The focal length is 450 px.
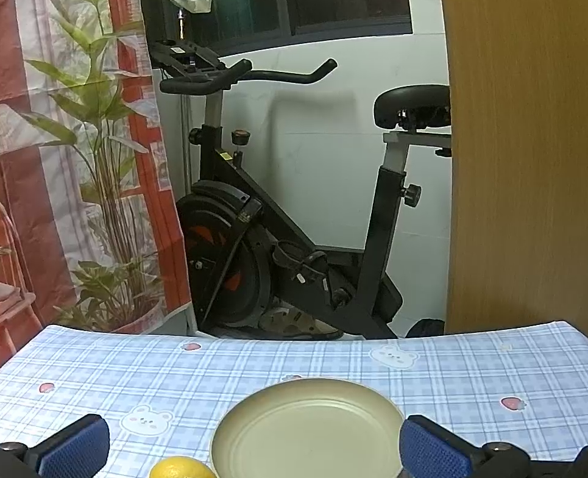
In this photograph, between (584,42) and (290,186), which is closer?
(584,42)

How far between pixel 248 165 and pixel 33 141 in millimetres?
783

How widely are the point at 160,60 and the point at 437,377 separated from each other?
1.092 metres

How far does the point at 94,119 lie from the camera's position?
104.6 centimetres

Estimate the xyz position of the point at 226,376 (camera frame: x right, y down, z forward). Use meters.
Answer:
(-0.084, 0.171, 0.546)

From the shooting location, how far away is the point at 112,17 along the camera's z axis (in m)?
1.034

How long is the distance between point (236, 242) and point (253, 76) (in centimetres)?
50.9

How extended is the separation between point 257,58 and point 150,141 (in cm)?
47.6

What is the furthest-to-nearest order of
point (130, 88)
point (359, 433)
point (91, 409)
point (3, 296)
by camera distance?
point (130, 88) > point (3, 296) > point (91, 409) > point (359, 433)

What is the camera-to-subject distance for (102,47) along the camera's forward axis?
40.37 inches

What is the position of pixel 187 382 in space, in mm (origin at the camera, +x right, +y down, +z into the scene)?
(-132, 177, 536)

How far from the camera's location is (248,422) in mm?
447

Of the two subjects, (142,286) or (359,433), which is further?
(142,286)

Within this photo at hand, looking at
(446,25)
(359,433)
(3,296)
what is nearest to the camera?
(359,433)

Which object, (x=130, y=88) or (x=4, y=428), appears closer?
(x=4, y=428)

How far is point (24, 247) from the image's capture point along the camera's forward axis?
92.9 centimetres

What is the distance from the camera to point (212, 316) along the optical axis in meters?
1.485

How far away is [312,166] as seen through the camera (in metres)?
1.446

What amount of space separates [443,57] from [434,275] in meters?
0.628

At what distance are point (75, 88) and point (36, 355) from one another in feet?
2.230

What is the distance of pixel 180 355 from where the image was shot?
1.966ft

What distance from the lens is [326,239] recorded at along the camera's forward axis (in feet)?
4.894

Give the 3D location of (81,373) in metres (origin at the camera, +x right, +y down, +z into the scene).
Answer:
(-0.296, 0.182, 0.566)
